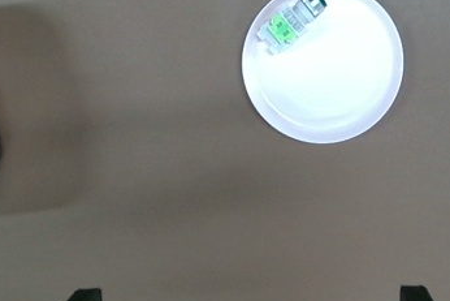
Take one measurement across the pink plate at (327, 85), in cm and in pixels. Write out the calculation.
Physical size ≈ 18.6 cm
Edges: (242, 63), (403, 63)
Size in pixels = 403 - 242 = 161 px
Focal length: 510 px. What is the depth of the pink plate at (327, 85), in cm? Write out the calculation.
Depth = focal length × physical size / size in pixels = 510 × 18.6 / 161 = 58.9 cm
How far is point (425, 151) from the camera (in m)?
0.605
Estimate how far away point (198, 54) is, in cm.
60.2
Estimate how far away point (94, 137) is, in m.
0.625
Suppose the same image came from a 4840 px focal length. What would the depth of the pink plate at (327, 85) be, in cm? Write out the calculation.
Depth = focal length × physical size / size in pixels = 4840 × 18.6 / 161 = 559.2 cm
